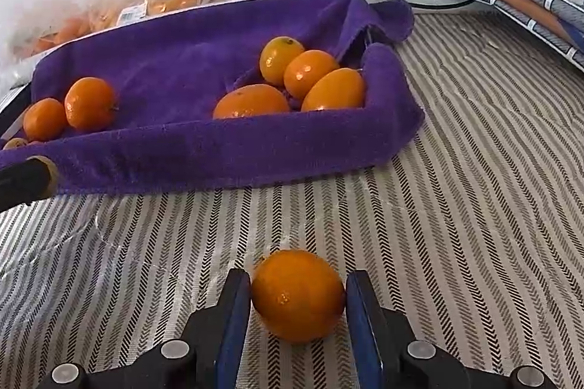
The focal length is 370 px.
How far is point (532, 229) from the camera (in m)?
0.148
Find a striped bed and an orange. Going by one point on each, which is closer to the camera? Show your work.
Striped bed: at (531, 210), depth ≈ 15.5 cm
Orange: at (299, 294), depth ≈ 11.5 cm
Compare the depths: 11.5 < 15.5
Answer: orange
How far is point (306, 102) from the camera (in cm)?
19.1
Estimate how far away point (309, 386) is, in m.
0.116
